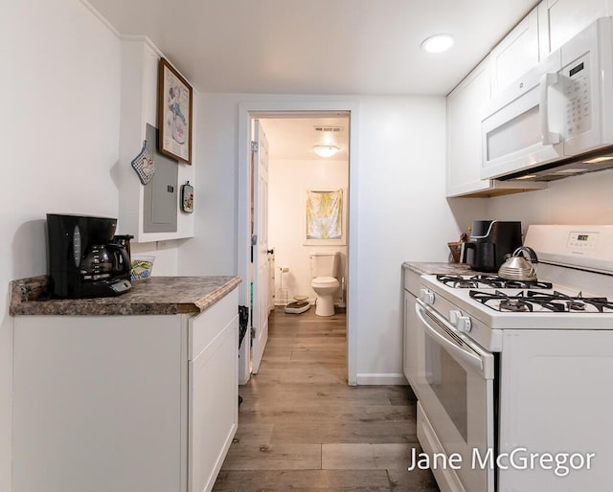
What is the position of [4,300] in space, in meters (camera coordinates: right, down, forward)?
(-1.02, 0.18, 1.02)

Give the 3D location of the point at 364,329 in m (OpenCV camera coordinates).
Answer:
(0.44, 0.63, 2.28)

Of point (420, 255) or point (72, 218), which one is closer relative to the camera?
point (72, 218)

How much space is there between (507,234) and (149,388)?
6.30 feet

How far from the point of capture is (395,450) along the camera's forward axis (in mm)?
1575

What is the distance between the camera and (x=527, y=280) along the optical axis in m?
1.43

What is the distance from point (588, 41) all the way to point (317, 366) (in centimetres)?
242

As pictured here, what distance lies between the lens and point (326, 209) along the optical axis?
14.6ft

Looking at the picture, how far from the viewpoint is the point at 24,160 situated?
1089 millimetres

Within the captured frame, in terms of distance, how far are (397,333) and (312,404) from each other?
2.61ft

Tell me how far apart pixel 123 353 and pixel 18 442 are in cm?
47

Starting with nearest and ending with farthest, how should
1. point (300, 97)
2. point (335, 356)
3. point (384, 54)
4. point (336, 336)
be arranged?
point (384, 54) < point (300, 97) < point (335, 356) < point (336, 336)

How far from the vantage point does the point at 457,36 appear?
1.57 metres

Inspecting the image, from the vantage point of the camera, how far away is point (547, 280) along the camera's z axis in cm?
152

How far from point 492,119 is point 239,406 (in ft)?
7.27

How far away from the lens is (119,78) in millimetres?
1571

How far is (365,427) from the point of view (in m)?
1.76

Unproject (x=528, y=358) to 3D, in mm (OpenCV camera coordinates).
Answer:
(648, 329, 883)

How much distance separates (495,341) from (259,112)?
207 cm

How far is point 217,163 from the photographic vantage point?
7.41 ft

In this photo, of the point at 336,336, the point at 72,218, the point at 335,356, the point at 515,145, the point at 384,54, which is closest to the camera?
the point at 72,218

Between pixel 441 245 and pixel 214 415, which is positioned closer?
pixel 214 415

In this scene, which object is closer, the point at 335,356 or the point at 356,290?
the point at 356,290
